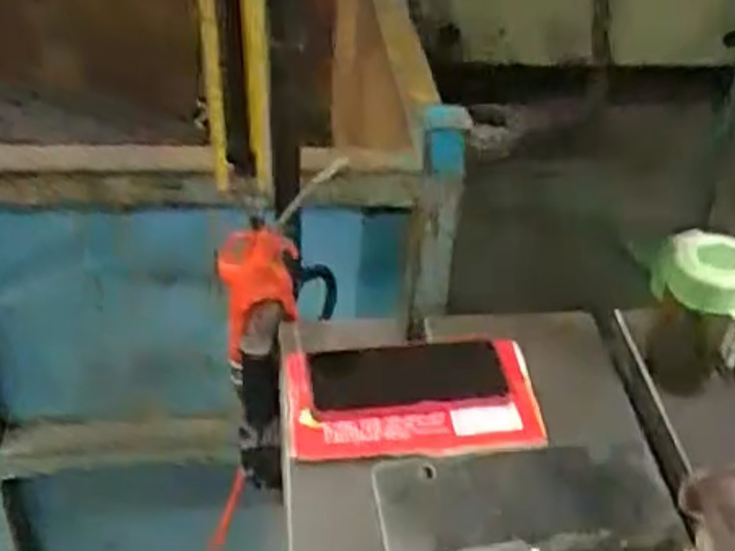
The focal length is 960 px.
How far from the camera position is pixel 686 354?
0.825 metres

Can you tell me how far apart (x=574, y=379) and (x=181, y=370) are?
540 mm

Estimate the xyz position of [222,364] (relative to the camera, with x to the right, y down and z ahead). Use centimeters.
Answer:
(-18.0, 11.0, 120.0)

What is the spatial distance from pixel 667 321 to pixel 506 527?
14.18 inches

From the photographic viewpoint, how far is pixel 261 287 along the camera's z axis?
33.95 inches

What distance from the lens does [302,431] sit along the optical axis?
2.461 ft

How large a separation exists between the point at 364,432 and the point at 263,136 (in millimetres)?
289

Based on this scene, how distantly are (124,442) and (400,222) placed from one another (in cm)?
48.7

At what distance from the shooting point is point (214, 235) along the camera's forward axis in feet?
3.642

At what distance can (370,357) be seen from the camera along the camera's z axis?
84.0cm

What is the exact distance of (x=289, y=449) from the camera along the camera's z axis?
745mm

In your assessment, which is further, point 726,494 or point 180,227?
point 180,227

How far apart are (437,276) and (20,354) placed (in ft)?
1.722

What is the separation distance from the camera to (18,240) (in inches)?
42.60

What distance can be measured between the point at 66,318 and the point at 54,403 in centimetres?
16.4

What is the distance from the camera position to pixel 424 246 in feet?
3.686

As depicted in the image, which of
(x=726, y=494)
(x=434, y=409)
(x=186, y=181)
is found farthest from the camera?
(x=186, y=181)

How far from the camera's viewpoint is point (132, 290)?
3.744 feet

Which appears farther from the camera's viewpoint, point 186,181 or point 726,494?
point 186,181

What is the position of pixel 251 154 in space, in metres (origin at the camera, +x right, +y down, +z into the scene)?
(-0.107, -0.112, 0.893)

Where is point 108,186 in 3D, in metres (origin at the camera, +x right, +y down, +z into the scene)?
(-0.279, -0.096, 1.047)

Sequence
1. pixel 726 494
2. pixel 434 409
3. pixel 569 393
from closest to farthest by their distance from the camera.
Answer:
pixel 726 494 → pixel 434 409 → pixel 569 393

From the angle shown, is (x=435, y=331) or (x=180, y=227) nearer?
(x=435, y=331)
